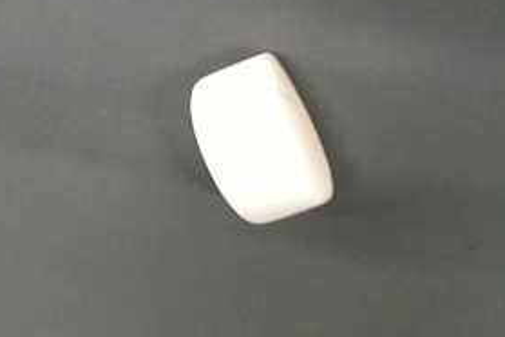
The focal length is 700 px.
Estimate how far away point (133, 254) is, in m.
0.31
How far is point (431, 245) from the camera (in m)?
0.29
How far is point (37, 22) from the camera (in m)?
0.27
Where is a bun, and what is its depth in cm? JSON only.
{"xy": [259, 140], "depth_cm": 25.2}
